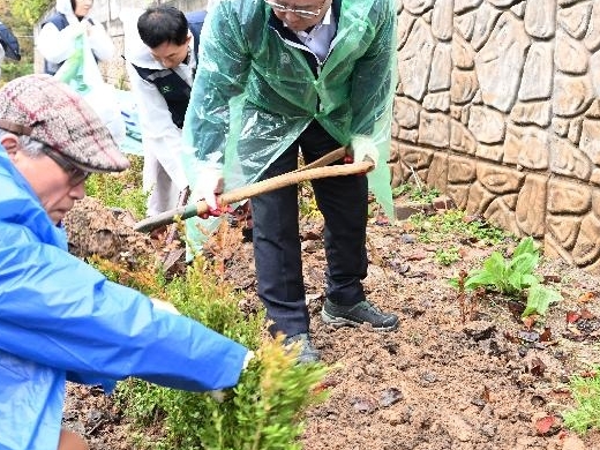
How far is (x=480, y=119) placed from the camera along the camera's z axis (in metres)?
5.27

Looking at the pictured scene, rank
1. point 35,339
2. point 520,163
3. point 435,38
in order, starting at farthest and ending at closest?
point 435,38 → point 520,163 → point 35,339

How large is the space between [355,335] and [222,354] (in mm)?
1852

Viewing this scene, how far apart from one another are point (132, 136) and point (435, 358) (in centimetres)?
317

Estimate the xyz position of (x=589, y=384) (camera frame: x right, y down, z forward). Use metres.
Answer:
(1.15, 0.64, 3.11)

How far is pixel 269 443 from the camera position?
215 cm

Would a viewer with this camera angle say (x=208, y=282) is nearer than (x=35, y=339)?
No

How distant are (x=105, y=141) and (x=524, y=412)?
1.94m

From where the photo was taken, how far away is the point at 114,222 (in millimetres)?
5470

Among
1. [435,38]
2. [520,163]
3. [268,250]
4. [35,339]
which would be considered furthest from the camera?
[435,38]

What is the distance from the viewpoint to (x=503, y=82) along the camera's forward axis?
195 inches

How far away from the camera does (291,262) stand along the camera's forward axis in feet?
11.7

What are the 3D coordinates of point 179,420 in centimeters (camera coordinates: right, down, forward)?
(-36, 59, 252)

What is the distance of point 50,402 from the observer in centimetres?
205

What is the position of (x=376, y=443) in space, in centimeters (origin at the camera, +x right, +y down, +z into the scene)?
(29, 81, 301)

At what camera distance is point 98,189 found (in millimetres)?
7519

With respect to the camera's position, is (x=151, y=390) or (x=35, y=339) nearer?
(x=35, y=339)

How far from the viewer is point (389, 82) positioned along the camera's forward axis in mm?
3600

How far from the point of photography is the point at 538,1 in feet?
14.8

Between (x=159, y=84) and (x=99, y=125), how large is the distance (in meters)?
2.77

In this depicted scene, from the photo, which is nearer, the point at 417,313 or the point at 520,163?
the point at 417,313

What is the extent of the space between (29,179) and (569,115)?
322 centimetres

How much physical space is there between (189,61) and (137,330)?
2971mm
